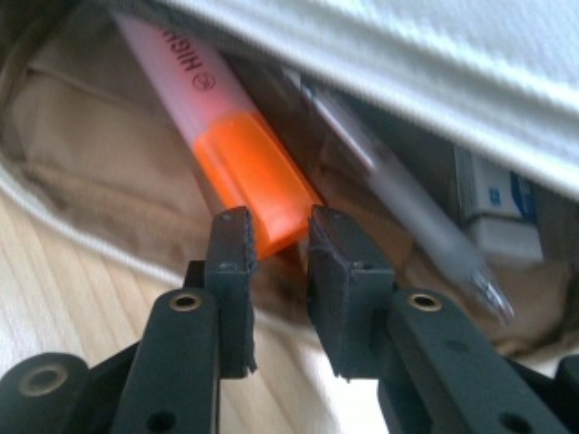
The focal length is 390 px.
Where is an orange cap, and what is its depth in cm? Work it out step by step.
Location: (252, 167)
Edge pixels: (217, 122), (297, 241)
Size in pixels = √((297 - 217)² + (241 - 122)²) = 143 px
Actual size ≈ 3.6 cm
Depth = focal length · actual size / size in pixels = 390 · 3.6 / 143 = 9.8 cm
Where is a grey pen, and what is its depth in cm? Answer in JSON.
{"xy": [406, 205], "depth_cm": 11.5}
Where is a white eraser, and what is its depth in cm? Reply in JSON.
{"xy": [496, 205], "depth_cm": 11.5}
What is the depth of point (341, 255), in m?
0.076
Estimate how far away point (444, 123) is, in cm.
7.1
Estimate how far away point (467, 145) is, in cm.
7.4
